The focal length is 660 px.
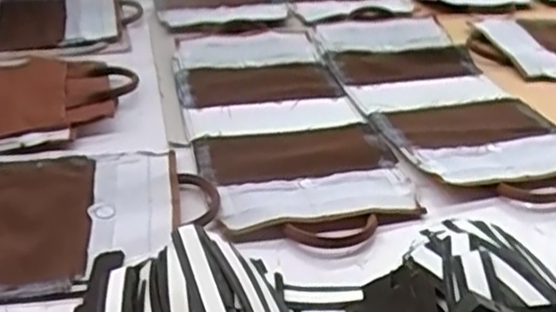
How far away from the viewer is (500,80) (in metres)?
1.03

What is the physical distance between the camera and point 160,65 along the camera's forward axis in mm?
1009

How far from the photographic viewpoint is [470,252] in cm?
55.7

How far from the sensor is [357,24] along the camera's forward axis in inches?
44.44

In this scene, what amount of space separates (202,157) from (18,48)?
360 millimetres

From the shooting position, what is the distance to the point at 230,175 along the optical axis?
2.638ft

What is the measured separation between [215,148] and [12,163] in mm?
248

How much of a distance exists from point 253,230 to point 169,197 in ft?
0.34

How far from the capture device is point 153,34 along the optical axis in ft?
3.57

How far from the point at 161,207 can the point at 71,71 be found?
1.061 feet

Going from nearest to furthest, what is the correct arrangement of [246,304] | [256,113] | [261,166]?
[246,304], [261,166], [256,113]

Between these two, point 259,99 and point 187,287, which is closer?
point 187,287

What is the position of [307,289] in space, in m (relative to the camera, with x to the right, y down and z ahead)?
(0.029, 0.129, 0.640)

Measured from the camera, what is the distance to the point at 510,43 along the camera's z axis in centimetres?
113.5

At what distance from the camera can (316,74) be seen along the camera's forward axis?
1015 millimetres

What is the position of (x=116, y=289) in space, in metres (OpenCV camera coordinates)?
(-0.149, 0.123, 0.610)

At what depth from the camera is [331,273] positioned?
0.66m

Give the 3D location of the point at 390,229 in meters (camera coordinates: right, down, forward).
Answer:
(0.121, 0.079, 0.716)

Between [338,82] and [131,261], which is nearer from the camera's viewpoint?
[131,261]

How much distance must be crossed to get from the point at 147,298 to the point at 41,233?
0.612 feet

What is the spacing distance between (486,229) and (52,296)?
406 millimetres

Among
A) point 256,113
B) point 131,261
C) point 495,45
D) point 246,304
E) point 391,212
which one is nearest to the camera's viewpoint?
point 246,304

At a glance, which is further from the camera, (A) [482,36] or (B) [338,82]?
(A) [482,36]
